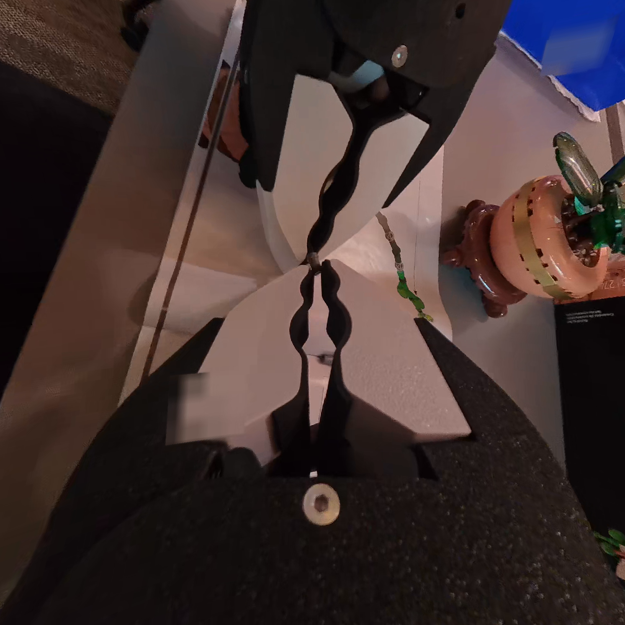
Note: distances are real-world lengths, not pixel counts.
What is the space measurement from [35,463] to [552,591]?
0.503ft

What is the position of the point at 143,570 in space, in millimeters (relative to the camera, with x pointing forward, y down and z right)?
(46, 35, -23)

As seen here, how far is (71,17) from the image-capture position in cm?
76.3

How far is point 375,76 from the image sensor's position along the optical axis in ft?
0.387

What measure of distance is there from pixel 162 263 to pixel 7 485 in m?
0.095

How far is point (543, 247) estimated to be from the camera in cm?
17.2

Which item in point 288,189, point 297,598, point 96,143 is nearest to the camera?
point 297,598

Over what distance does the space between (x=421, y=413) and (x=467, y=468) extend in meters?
0.013

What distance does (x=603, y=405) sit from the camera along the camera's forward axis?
0.248 meters

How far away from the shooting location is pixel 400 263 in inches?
8.29

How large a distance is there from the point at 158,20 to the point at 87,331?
0.164 metres

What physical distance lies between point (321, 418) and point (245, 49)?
16.0cm

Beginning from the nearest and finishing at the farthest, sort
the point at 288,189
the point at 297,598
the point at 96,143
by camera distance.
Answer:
the point at 297,598 < the point at 288,189 < the point at 96,143

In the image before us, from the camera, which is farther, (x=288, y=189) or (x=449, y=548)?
(x=288, y=189)

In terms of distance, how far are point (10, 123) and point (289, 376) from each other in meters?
0.301

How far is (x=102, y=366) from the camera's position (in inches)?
5.17

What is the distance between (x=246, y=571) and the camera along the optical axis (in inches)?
1.80

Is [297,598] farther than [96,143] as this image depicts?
No

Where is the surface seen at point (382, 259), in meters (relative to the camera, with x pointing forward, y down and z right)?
(0.204, -0.037, 0.048)

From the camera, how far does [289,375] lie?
0.078 metres

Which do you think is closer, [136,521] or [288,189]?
[136,521]

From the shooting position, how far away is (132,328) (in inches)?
5.41

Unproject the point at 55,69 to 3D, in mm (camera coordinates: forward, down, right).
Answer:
(737, -599, -625)
